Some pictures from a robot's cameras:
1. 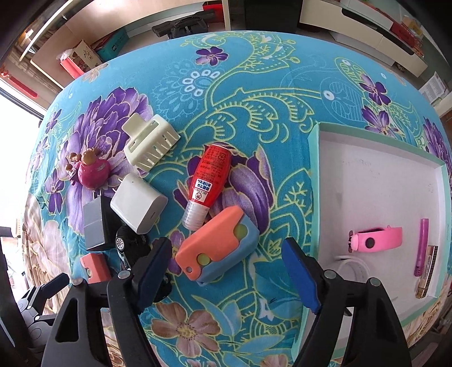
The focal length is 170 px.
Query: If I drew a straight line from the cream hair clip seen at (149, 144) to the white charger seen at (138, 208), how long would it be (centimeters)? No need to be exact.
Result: 6 cm
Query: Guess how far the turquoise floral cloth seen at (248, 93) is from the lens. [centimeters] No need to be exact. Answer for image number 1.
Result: 16 cm
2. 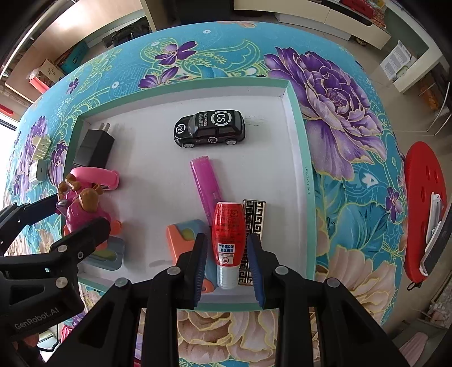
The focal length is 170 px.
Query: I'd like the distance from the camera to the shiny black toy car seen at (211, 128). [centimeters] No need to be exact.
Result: 15 cm
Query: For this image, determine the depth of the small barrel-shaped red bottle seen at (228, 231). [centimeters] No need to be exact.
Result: 13 cm
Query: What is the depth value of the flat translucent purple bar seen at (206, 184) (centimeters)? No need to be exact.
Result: 16 cm
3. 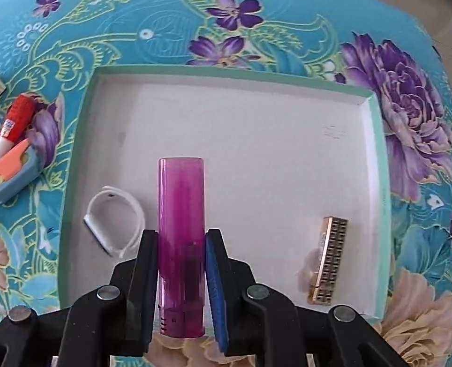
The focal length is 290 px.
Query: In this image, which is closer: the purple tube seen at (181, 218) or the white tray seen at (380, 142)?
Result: the purple tube
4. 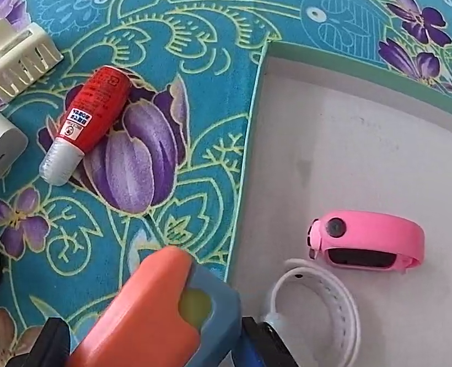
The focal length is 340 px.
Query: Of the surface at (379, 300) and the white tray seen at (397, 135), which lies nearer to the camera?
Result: the surface at (379, 300)
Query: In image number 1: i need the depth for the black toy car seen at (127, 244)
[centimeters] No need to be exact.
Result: 12 cm
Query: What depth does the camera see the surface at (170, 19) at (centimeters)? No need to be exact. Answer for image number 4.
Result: 21 cm
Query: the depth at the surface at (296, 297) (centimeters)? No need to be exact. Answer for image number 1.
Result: 13 cm
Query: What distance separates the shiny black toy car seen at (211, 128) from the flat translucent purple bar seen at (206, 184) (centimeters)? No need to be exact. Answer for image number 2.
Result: 5 cm
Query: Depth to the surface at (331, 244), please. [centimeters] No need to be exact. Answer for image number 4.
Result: 13 cm
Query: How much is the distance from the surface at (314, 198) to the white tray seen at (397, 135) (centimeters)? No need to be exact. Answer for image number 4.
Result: 8 cm
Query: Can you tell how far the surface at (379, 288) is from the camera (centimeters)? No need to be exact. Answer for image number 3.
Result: 24 cm
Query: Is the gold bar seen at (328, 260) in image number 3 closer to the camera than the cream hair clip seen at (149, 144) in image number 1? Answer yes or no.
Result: no
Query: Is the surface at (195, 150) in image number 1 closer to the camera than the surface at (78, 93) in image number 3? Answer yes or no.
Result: yes
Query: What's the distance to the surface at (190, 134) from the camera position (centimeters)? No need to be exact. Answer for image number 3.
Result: 26 cm
